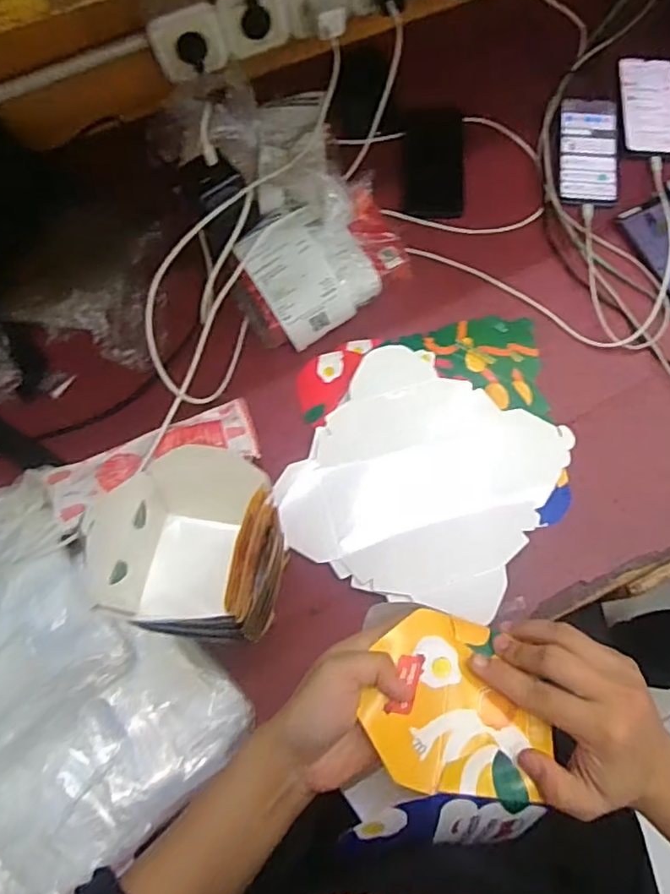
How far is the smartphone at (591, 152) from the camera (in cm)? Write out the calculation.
Edges: (586, 100), (586, 205)
Physical span parallel to the image plane ≈ 13.7 cm
Span in the image = 205 - 100 = 105 px
Focal length ≈ 580 px
Depth = focal length * physical span / span in the image = 580 * 13.7 / 105 = 75.7 cm
